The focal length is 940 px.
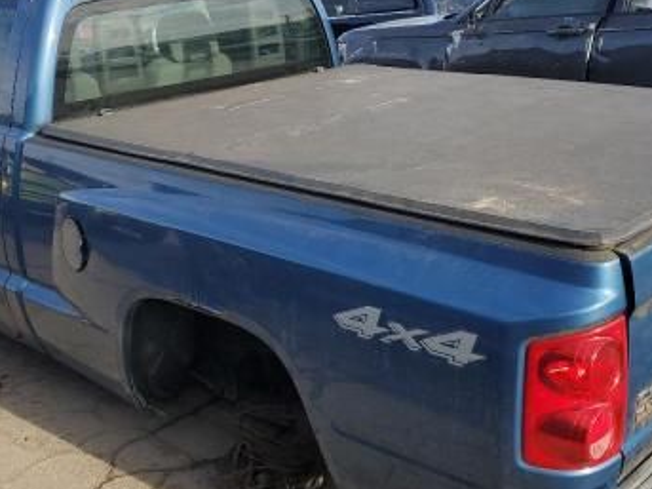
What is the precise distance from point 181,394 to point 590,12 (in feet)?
13.5

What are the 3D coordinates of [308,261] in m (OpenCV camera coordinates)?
(-0.04, 0.04, 2.24)

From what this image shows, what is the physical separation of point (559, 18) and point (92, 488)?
173 inches

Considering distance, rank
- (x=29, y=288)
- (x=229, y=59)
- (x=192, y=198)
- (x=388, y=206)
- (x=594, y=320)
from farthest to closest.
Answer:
(x=229, y=59), (x=29, y=288), (x=192, y=198), (x=388, y=206), (x=594, y=320)

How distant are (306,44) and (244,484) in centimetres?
219

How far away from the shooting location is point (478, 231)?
2058mm

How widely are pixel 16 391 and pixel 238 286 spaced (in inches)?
77.5

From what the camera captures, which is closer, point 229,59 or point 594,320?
point 594,320

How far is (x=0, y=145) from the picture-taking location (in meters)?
3.33

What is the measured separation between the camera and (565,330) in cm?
187

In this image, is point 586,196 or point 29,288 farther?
point 29,288

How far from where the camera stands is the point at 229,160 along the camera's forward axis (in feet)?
8.74

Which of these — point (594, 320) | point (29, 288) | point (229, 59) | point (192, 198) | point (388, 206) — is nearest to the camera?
point (594, 320)

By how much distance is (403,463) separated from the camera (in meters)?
2.21

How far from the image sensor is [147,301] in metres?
2.92

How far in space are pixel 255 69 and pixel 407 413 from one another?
236 centimetres

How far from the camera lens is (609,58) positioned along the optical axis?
5895 mm

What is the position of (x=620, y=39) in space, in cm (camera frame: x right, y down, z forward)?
(182, -127, 585)

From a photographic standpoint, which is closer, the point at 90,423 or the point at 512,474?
the point at 512,474

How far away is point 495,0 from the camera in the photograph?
21.6 feet

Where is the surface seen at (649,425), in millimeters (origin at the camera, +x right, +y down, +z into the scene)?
(740, 414, 2150)

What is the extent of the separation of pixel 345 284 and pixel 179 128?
3.97ft

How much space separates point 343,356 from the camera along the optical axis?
2.21m
